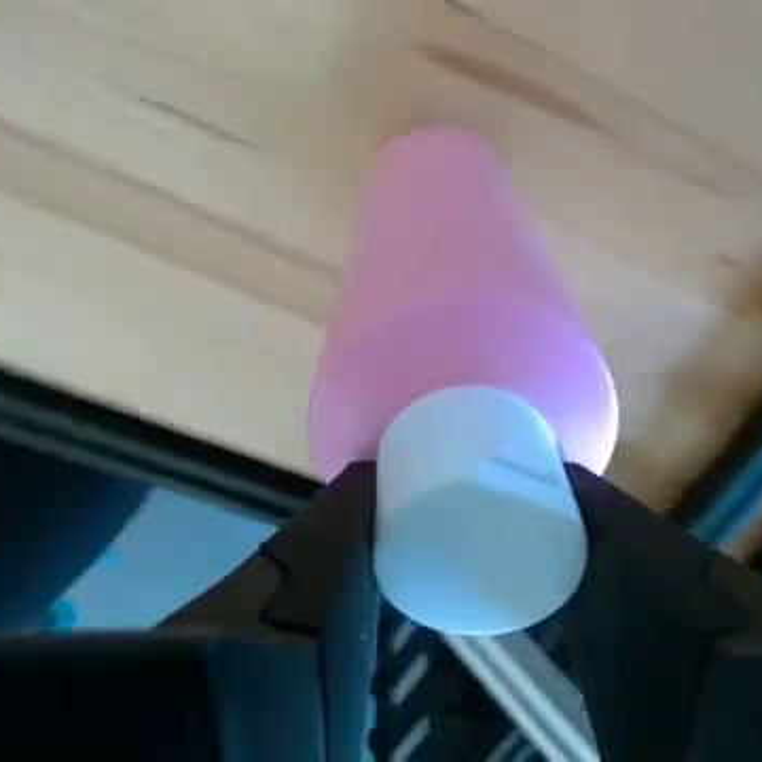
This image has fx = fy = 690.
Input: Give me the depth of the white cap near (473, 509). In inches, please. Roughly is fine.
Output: 3
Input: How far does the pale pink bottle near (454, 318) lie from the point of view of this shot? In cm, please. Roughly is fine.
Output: 10
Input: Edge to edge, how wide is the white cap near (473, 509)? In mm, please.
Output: 24
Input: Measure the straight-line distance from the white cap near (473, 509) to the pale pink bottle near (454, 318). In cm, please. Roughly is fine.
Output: 3
